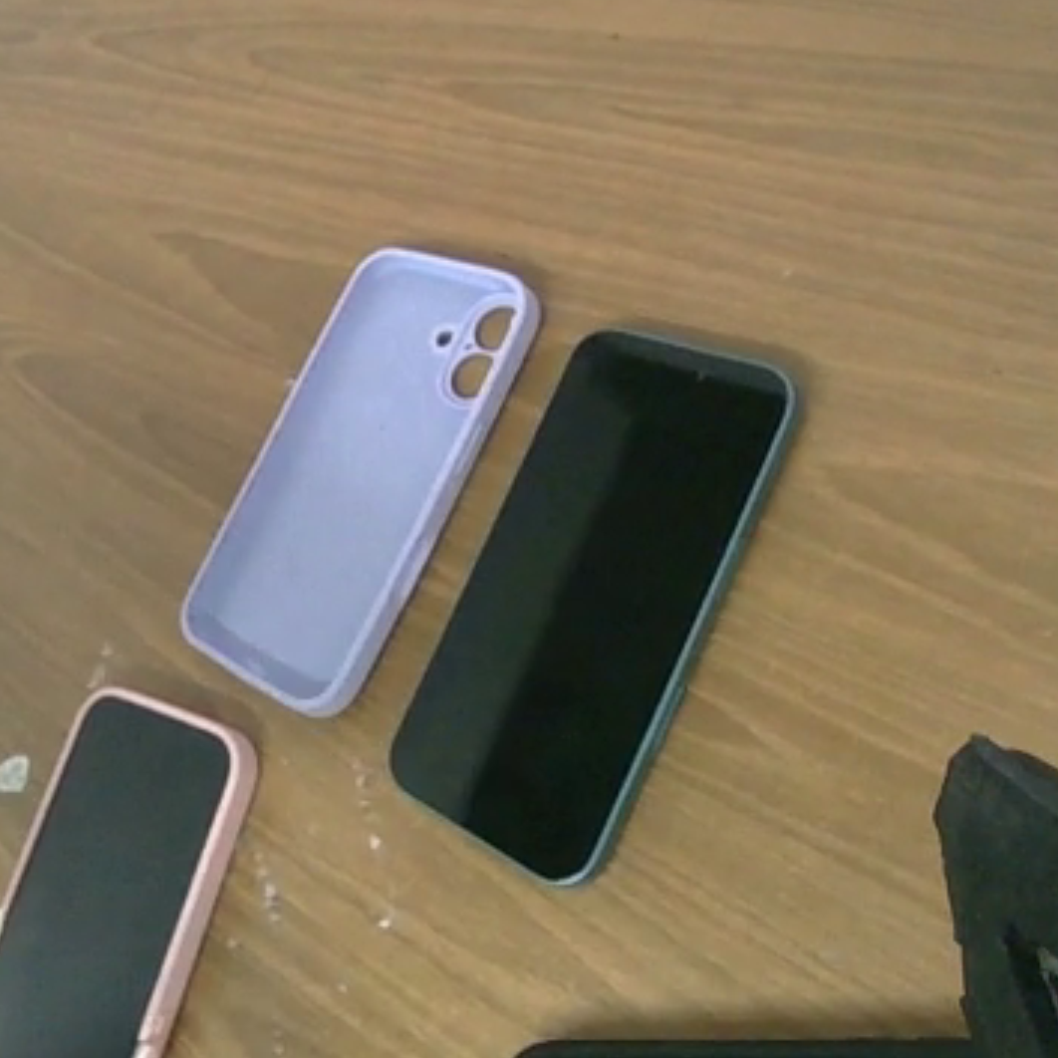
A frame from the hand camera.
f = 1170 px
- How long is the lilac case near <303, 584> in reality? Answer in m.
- 0.151 m.
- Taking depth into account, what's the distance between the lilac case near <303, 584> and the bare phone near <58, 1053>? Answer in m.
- They're about 0.158 m apart.
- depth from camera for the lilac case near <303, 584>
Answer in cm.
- Around 37.6 cm.
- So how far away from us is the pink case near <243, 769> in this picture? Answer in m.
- It's roughly 0.358 m from the lens.
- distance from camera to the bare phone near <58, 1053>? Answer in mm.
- Estimated at 350 mm.
